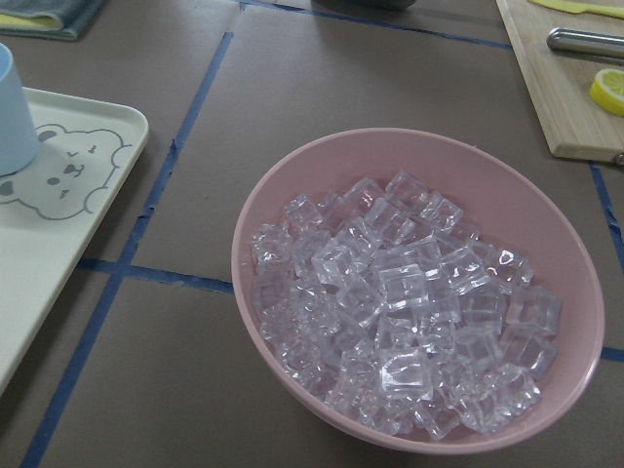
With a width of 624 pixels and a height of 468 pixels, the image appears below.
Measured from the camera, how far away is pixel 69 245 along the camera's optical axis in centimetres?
33.6

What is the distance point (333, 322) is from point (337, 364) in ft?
0.081

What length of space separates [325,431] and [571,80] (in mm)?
465

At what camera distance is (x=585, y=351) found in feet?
0.765

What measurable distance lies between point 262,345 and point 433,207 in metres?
0.170

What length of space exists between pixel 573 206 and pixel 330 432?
303mm

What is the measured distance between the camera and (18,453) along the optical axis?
258 mm

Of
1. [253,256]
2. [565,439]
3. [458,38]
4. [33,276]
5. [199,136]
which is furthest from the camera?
[458,38]

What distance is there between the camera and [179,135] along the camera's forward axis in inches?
16.53

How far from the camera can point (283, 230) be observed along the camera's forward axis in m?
0.280

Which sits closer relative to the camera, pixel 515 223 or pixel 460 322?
pixel 460 322

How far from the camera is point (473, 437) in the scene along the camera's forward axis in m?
0.222

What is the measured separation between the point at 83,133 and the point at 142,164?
0.064 m

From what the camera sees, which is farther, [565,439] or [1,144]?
[1,144]

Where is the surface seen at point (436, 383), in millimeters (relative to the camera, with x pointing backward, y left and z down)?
(-238, -65, 77)

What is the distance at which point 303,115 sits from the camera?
0.451 m

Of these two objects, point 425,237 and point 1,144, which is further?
point 1,144

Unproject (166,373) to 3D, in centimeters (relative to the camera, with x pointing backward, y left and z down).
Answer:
(-29.3, 9.4, 8.9)

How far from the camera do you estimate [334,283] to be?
0.274 m

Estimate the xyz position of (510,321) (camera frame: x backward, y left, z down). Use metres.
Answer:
(-0.273, -0.119, 0.051)

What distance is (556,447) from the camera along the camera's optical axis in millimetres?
288

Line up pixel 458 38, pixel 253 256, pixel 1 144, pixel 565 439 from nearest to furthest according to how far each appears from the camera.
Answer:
1. pixel 253 256
2. pixel 565 439
3. pixel 1 144
4. pixel 458 38

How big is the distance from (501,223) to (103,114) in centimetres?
35.3
